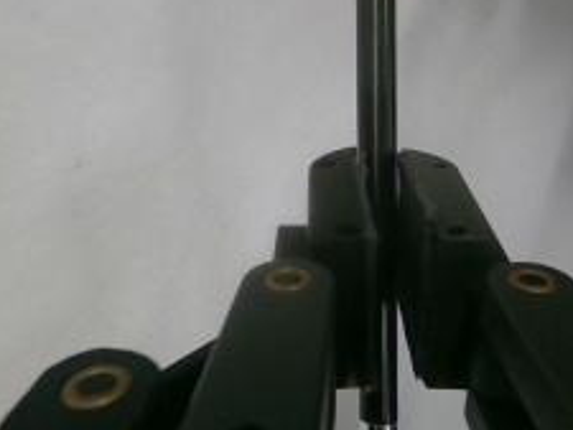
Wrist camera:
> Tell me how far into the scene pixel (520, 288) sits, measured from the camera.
approximately 72 mm
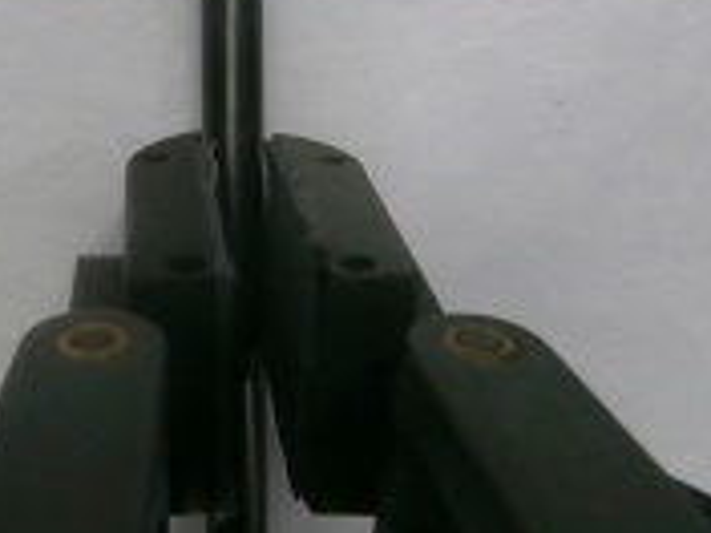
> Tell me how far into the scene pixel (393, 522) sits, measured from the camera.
approximately 83 mm
